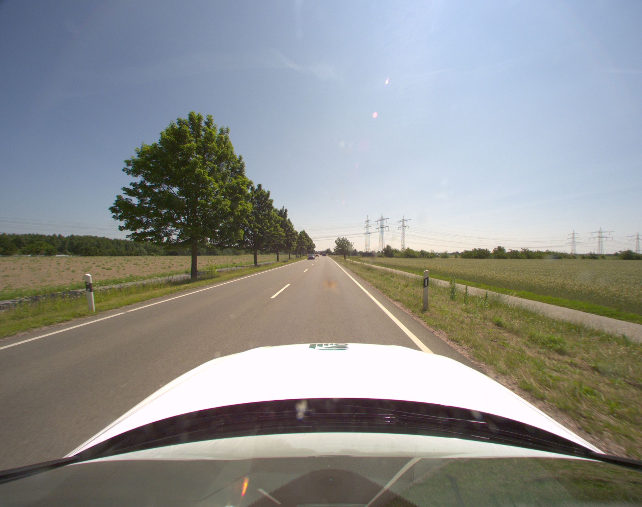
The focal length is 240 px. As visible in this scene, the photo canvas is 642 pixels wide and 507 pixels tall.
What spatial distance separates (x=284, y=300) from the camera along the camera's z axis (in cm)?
795

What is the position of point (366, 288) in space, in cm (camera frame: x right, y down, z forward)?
(177, 155, 1023)

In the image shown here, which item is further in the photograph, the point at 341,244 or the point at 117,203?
the point at 341,244

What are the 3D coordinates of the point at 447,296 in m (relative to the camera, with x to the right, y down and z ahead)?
(4.47, 1.61, 8.83)

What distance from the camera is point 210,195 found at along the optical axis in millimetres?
14456

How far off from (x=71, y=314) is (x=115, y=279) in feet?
65.0

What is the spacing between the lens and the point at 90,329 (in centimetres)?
500

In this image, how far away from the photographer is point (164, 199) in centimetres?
1431

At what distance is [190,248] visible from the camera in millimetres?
17111

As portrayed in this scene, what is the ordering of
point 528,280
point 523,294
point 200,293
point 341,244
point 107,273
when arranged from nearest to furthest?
1. point 200,293
2. point 523,294
3. point 528,280
4. point 107,273
5. point 341,244

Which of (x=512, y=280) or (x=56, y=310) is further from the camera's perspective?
(x=512, y=280)

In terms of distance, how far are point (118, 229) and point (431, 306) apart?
17508 millimetres

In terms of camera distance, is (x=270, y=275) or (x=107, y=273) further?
(x=107, y=273)

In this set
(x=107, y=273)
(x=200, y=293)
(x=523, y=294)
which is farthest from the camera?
(x=107, y=273)

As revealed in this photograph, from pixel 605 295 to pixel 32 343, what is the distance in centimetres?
1841

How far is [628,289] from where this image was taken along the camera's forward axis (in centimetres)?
1054

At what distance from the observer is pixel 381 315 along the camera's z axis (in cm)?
585

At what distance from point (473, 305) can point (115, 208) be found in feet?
60.9

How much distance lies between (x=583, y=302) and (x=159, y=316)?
55.8 ft

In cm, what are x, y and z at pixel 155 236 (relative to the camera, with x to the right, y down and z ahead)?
(-1107, -100, 1568)

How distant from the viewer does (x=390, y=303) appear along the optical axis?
7276mm

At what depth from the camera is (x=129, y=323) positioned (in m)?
5.46

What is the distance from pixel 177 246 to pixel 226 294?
10.1 meters
